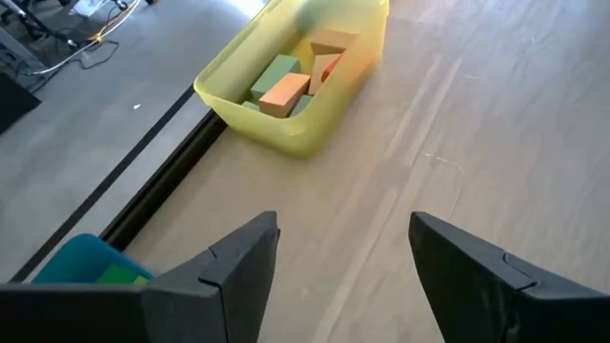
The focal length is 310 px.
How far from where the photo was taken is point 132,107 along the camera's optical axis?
6.018 feet

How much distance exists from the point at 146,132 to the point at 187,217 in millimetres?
1604

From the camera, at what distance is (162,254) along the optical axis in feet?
0.920

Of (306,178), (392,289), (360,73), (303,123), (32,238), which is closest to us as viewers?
(392,289)

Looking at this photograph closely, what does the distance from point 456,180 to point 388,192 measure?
56mm

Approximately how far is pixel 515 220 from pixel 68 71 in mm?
2877

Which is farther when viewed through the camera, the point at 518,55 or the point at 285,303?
the point at 518,55

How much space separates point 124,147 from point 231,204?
65.41 inches

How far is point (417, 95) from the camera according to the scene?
12.18 inches

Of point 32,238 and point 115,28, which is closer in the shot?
point 32,238

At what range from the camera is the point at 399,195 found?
0.846 ft

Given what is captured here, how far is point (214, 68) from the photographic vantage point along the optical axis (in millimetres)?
301

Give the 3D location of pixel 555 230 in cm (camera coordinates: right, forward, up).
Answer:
(17.7, 21.8, -4.0)

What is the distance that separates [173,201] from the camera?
0.309 metres

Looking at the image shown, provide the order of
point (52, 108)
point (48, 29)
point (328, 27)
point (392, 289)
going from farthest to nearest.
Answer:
point (48, 29) → point (52, 108) → point (328, 27) → point (392, 289)

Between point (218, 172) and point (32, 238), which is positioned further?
point (32, 238)

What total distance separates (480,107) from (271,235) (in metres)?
0.271

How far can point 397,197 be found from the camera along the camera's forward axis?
258 millimetres

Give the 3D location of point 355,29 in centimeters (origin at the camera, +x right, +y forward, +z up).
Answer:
(5.3, 34.6, 16.4)

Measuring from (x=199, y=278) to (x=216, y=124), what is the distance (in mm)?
294

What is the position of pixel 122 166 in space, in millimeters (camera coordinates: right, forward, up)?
(-958, 1584, 44)

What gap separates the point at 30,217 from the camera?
1.542 m

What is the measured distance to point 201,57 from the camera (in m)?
1.943
